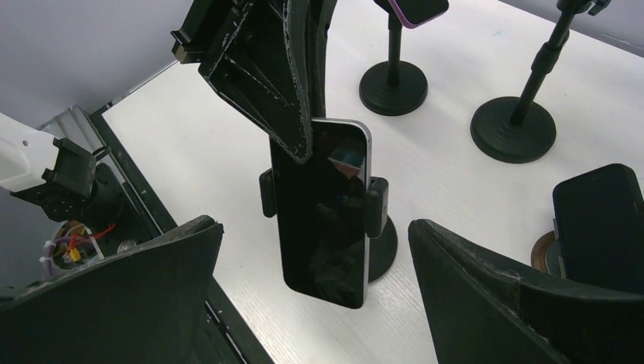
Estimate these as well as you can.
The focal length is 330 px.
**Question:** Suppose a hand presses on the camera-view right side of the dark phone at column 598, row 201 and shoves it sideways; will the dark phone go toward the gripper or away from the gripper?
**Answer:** Toward the gripper.

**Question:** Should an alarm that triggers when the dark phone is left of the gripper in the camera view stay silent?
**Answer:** Yes.

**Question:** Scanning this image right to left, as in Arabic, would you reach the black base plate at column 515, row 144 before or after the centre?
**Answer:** Before.

